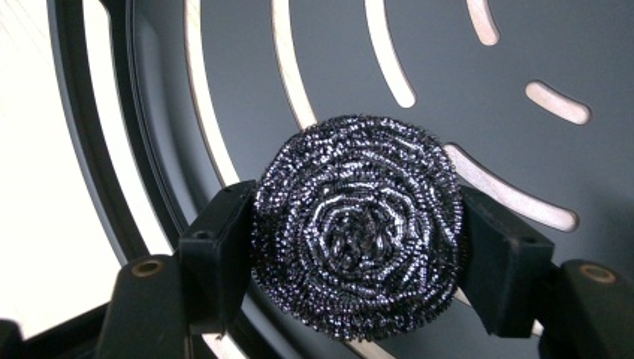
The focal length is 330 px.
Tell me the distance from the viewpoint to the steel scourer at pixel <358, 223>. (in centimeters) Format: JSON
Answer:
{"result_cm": 6.7}
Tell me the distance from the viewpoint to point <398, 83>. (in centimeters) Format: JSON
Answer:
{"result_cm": 13.3}
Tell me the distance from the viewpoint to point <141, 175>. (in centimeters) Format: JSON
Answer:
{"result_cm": 13.8}
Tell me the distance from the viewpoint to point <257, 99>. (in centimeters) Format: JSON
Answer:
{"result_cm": 13.9}
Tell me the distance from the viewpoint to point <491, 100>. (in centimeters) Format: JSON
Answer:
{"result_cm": 12.9}
